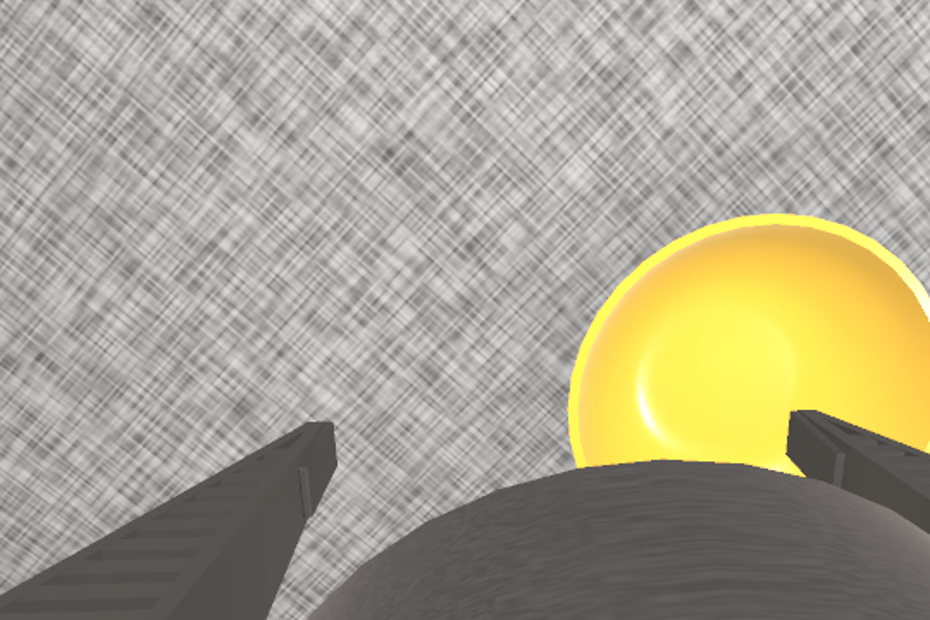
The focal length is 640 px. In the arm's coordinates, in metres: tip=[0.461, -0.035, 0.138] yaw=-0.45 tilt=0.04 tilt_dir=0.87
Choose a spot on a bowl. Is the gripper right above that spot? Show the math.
Bowl: pixel (758, 347)
Going straight down, the gripper lands at: (529, 312)
Offset right in the image ≈ 0.077 m
Offset up in the image ≈ -0.014 m
Image right, in the arm's axes = (cos(yaw), sin(yaw)) = (cos(-0.45), sin(-0.45)) = (0.900, -0.435)
Image up, in the arm's axes = (-sin(yaw), cos(yaw)) = (0.435, 0.900)
Move = offset right × image right + offset up × image up = 0.077 × (0.900, -0.435) + (-0.014) × (0.435, 0.900) = (0.063, -0.046) m
Target = tip + move = (0.461, -0.035) + (0.063, -0.046) = (0.524, -0.081) m
Length of the move = √(0.063² + (-0.046)²) = 0.078 m
Lined up (within 0.02 m)? 0.078 ≥ 0.02, so no
